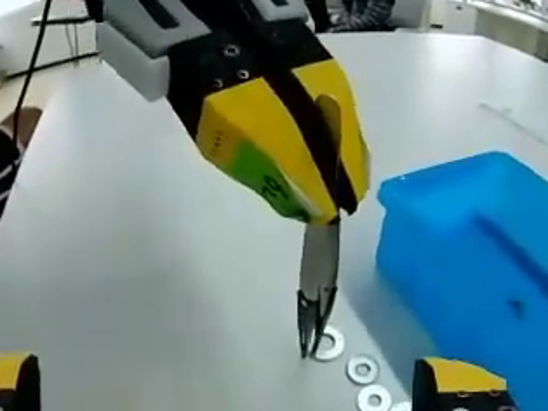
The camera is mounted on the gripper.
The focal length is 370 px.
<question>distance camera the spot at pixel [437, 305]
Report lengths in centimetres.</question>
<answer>16.3 cm</answer>
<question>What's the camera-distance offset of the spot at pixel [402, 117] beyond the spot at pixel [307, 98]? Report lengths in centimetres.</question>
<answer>27.9 cm</answer>
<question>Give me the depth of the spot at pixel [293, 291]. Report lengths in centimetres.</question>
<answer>19.8 cm</answer>
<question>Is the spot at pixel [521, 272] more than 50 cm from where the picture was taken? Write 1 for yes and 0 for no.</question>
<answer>0</answer>
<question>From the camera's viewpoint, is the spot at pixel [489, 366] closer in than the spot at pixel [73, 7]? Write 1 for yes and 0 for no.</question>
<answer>1</answer>
